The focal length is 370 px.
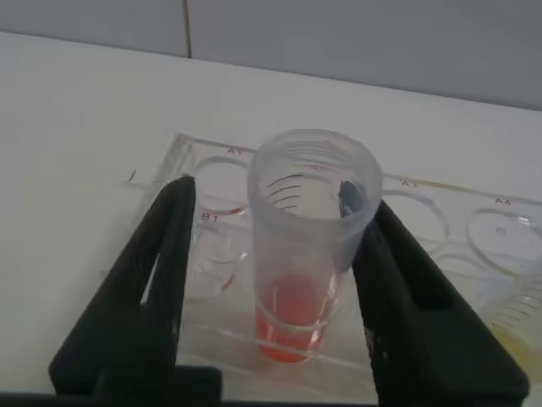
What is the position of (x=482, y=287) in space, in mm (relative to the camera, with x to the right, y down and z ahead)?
(113, 45, 206)

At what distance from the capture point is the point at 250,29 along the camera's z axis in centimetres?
30.6

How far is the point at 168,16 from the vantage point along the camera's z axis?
0.990ft

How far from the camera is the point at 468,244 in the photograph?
0.23 meters

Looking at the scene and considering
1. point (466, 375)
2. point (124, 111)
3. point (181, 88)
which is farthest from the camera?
point (181, 88)

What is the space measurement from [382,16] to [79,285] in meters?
0.28

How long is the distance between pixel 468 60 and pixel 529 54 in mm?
40

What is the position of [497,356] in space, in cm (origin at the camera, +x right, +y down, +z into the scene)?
(4.5, 3.1, 7.8)

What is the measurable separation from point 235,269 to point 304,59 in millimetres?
204

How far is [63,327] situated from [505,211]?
0.874ft

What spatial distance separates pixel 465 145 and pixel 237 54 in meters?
0.20

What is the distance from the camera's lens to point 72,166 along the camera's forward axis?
24.3cm

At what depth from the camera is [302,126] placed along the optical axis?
0.935ft

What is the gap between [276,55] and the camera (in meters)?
0.32

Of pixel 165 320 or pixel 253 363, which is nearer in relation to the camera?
pixel 165 320

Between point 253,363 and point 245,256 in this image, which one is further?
point 245,256

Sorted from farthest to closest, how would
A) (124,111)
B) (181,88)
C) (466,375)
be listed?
(181,88), (124,111), (466,375)

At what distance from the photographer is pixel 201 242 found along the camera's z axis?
0.21 metres

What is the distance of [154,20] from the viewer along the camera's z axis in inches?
12.12

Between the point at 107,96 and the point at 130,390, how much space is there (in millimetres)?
279

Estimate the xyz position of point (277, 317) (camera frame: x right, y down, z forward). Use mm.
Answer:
(2, 43, 139)

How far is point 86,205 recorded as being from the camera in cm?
22.3
